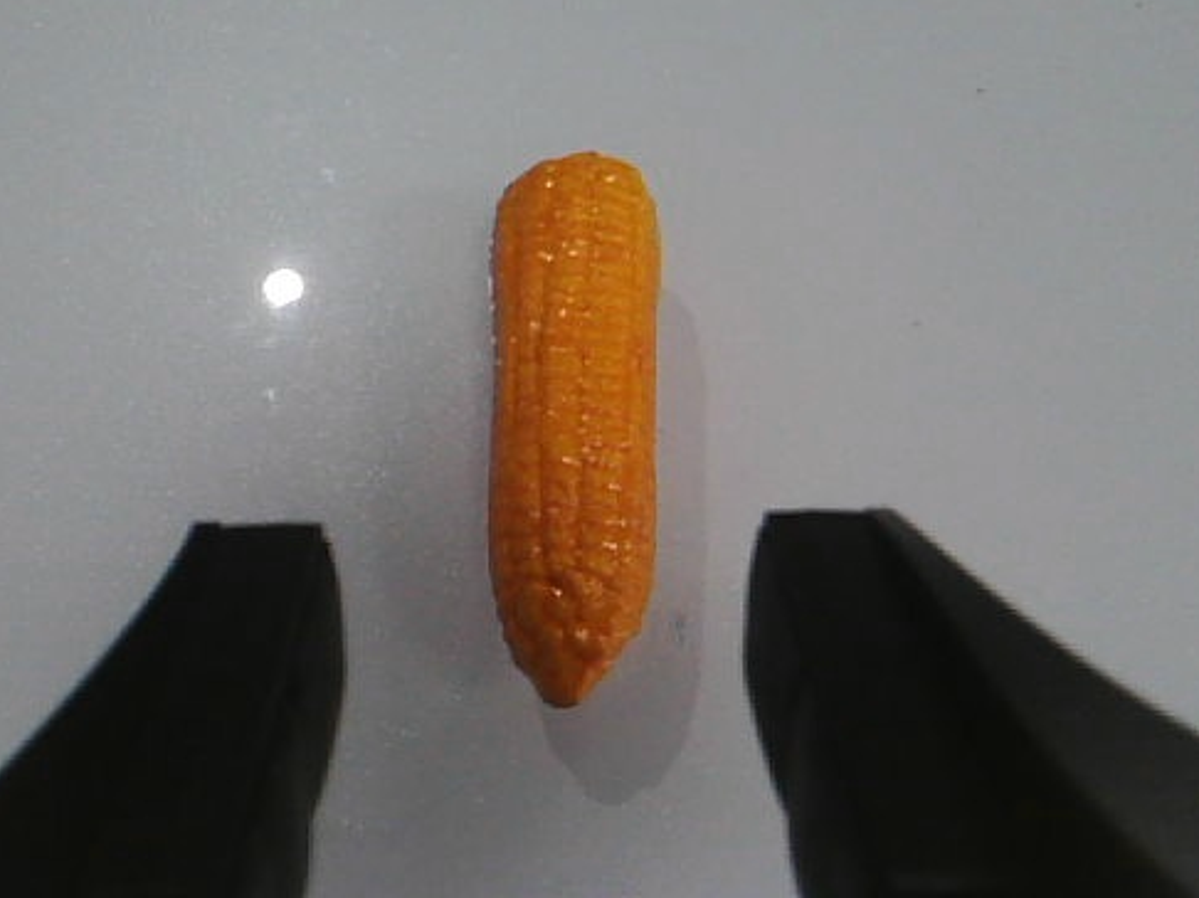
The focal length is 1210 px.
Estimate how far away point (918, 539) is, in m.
0.103
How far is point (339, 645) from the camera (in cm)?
11.0
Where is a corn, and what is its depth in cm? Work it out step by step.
Pixel: (576, 255)
Endpoints: (569, 704), (578, 154)
Apparent size = √((578 − 569)² + (704 − 154)²) = 550 px
Physical size ≈ 13.4 cm
Depth = focal length × physical size / apparent size = 1210 × 13.4 / 550 = 29.5 cm
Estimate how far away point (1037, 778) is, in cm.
7.6
